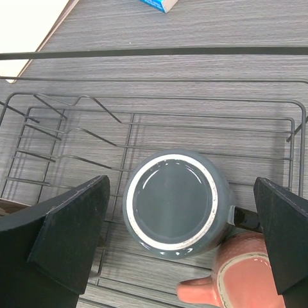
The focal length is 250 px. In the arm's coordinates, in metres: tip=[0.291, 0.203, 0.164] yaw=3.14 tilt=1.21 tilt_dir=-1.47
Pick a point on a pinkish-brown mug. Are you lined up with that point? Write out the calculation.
Pinkish-brown mug: pixel (252, 276)
Where the gripper would land, going straight down: (194, 194)
Gap right in the image: about 0.037 m
Gap up in the image: about -0.054 m
Image right, in the arm's axes = (cos(yaw), sin(yaw)) = (cos(3.14), sin(3.14)) = (-1.000, 0.002)
Image up, in the arm's axes = (-sin(yaw), cos(yaw)) = (-0.002, -1.000)
Move = gap right * image right + gap up * image up = 0.037 * (-1.000, 0.002) + (-0.054) * (-0.002, -1.000) = (-0.037, 0.054) m
Goal = tip + move = (0.291, 0.203) + (-0.037, 0.054) = (0.254, 0.257) m
Length of the move = sqrt((-0.037)^2 + 0.054^2) = 0.065 m
Lined up (within 0.02 m)? 0.065 >= 0.02, so no
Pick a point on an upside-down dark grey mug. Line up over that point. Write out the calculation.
Upside-down dark grey mug: pixel (174, 205)
Where the gripper would land, going straight down: (194, 194)
Gap right in the image: about -0.015 m
Gap up in the image: about -0.007 m
Image right, in the arm's axes = (cos(yaw), sin(yaw)) = (cos(3.14), sin(3.14)) = (-1.000, 0.002)
Image up, in the arm's axes = (-sin(yaw), cos(yaw)) = (-0.002, -1.000)
Move = gap right * image right + gap up * image up = -0.015 * (-1.000, 0.002) + (-0.007) * (-0.002, -1.000) = (0.015, 0.007) m
Goal = tip + move = (0.291, 0.203) + (0.015, 0.007) = (0.306, 0.210) m
Length of the move = sqrt(0.015^2 + 0.007^2) = 0.017 m
Lined up before moving (within 0.02 m)? 0.017 < 0.02, so yes
